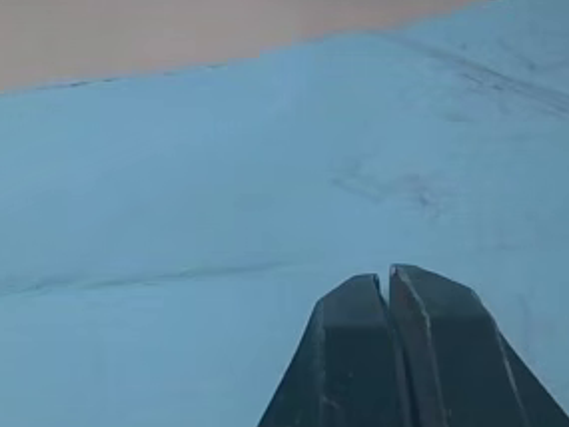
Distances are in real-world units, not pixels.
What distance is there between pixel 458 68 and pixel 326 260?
4.5cm

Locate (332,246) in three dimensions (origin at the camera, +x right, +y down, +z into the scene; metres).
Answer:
(0.007, 0.005, 0.120)

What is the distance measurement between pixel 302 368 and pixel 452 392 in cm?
1.5

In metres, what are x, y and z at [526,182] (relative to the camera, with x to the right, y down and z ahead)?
(0.038, -0.005, 0.120)

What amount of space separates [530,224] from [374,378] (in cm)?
5.7

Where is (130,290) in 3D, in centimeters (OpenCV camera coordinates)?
(-2.3, 1.2, 12.2)

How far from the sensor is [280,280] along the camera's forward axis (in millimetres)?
117

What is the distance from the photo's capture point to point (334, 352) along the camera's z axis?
0.07 m

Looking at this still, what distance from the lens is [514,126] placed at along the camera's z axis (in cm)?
12.7

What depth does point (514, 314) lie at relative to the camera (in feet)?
0.35

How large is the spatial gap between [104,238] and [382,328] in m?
0.07

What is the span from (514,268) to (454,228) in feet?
0.04

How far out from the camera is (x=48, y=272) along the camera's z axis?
0.417ft

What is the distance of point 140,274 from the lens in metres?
0.12

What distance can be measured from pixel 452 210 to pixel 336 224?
1.8 cm

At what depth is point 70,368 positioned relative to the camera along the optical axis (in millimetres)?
116

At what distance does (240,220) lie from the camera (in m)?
0.12

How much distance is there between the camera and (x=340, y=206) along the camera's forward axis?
0.12m
